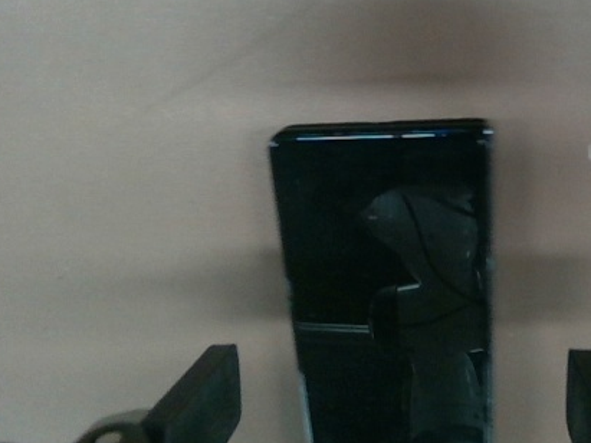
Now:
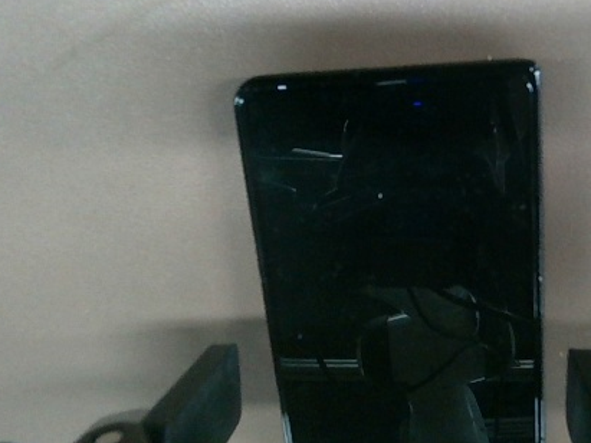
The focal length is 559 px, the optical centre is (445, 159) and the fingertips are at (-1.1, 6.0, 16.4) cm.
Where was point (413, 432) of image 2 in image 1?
[414, 392]
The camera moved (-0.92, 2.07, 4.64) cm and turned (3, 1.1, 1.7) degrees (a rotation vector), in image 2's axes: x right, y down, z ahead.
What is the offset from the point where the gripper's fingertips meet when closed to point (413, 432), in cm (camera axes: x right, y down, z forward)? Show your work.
Same point in image 1: (414, 392)
Lens distortion: small
Corrected for the turn = (414, 392) rotated by (-3, -1.1, -1.7) degrees = (410, 428)
Parallax in y = 428 - 432 = -4 px, too small to triangulate
Estimated depth ≈ 14.4 cm
Right of the camera = (x - centre x) * depth / focal length = (413 - 445) * 14.4 / 559 = -0.8 cm
Down from the camera = (y - centre y) * depth / focal length = (432 - 159) * 14.4 / 559 = 7.0 cm
From the fingertips = (right, down, depth) - fingertips = (-0.8, 7.0, 14.4) - (-1.1, 6.0, 16.4) = (0.3, 1.0, -2.0) cm
Between the fingers? yes
